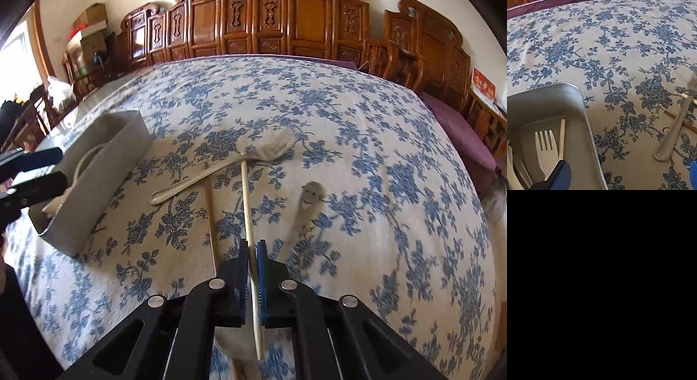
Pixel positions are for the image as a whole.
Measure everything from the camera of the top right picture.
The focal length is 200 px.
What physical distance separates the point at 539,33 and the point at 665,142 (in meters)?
0.390

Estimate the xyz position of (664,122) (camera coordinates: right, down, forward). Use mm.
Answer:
(79, 34, 242)

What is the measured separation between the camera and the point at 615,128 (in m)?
0.243

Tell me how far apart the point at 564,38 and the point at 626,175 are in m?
0.323

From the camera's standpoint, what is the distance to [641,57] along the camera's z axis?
13.63 inches

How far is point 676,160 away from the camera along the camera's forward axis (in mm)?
203

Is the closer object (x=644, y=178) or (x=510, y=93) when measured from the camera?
(x=644, y=178)

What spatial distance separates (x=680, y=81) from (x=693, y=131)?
0.098m

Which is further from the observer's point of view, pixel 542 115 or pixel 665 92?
pixel 665 92

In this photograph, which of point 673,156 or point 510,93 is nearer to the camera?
point 673,156

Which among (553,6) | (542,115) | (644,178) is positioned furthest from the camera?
(553,6)

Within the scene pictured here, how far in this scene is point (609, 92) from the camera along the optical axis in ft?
0.948

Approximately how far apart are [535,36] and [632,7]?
0.284 meters

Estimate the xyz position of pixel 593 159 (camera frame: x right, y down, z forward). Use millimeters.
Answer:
(-10, 71, 213)

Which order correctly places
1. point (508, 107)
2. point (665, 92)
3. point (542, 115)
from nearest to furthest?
1. point (508, 107)
2. point (542, 115)
3. point (665, 92)

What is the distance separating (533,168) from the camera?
209 millimetres

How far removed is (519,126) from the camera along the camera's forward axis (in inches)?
9.83

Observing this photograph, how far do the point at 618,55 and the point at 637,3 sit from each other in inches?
12.21

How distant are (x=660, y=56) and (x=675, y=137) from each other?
6.87 inches

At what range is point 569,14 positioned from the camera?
528 millimetres

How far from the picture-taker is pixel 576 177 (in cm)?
19.9

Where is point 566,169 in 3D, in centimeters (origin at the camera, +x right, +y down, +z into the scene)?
(-2.2, 4.3, 10.9)

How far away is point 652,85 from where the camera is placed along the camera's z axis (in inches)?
11.58
